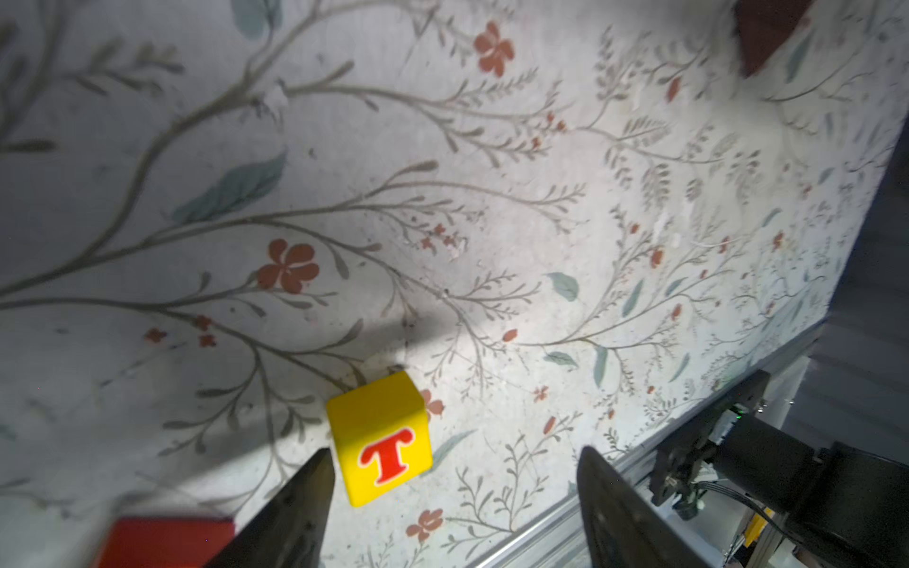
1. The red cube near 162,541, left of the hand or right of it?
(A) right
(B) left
B
